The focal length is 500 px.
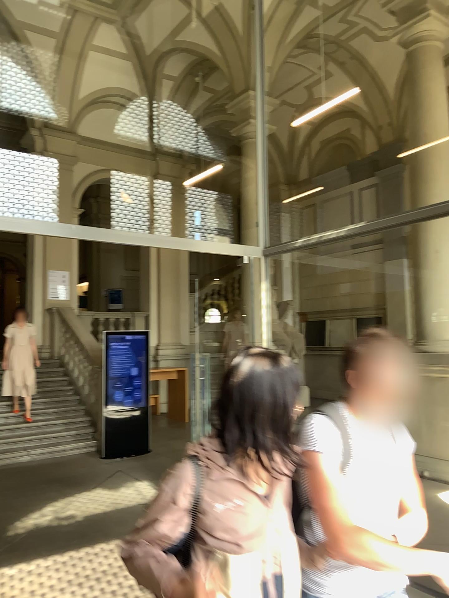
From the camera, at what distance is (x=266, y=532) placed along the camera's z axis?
1.33 metres

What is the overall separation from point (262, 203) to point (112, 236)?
1268mm

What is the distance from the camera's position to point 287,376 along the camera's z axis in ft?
4.35

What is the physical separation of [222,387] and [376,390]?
516mm

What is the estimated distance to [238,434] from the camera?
1301 mm

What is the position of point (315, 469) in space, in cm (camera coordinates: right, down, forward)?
(25, 49, 137)

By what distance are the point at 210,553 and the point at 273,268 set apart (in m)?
2.66

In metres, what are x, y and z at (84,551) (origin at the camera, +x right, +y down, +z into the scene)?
(-1.10, 2.04, 3.93)

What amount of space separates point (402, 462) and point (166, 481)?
2.64 ft

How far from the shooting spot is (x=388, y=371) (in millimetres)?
1532

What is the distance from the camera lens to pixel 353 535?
1.37 metres

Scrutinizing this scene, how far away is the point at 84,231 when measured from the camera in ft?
9.98

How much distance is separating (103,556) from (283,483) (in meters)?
3.11

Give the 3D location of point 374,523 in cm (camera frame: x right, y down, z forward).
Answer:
(47, 72, 156)

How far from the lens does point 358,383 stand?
5.13 ft

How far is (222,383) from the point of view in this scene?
1359 mm

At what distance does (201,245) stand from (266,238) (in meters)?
0.53

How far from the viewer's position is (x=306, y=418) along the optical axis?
1.66 meters
